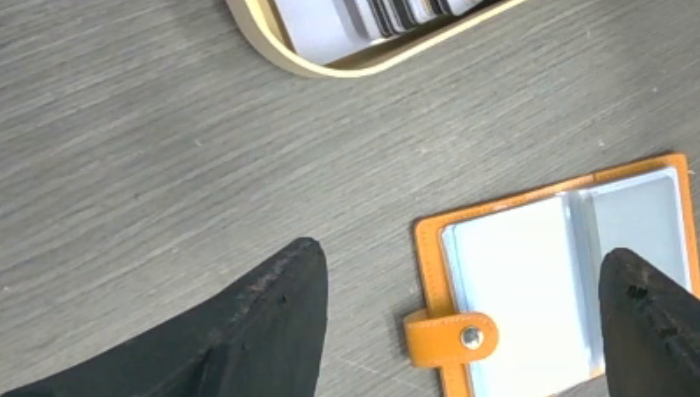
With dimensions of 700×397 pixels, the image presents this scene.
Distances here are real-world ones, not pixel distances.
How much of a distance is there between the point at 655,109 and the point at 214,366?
346mm

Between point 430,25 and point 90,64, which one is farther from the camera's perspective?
point 430,25

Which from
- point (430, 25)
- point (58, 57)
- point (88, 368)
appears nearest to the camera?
point (88, 368)

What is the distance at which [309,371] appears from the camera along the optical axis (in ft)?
0.45

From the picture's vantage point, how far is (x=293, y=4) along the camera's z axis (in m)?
0.30

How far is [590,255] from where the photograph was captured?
362 mm

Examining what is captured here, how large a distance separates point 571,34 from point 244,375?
30.5cm

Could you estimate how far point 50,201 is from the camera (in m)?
0.30

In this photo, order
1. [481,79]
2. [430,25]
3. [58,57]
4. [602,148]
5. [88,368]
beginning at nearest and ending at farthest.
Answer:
[88,368], [58,57], [430,25], [481,79], [602,148]

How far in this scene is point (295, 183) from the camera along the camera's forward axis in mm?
324

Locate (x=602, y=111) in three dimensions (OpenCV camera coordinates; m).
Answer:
(0.128, -0.044, 0.369)

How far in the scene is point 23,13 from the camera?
0.944ft

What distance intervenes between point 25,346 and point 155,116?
3.77 inches

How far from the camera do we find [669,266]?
37.9 cm

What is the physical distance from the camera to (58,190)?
0.976 feet

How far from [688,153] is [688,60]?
0.05 meters

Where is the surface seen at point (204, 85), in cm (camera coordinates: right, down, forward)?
(-5.6, -4.5, 30.9)

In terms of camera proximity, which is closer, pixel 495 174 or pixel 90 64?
pixel 90 64

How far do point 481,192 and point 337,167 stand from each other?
0.07 meters

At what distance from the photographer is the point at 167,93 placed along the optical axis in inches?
12.02

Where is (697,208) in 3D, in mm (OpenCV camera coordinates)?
(192, 6, 395)

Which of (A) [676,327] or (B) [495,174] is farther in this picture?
(B) [495,174]

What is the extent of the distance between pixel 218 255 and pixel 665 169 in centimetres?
22.5
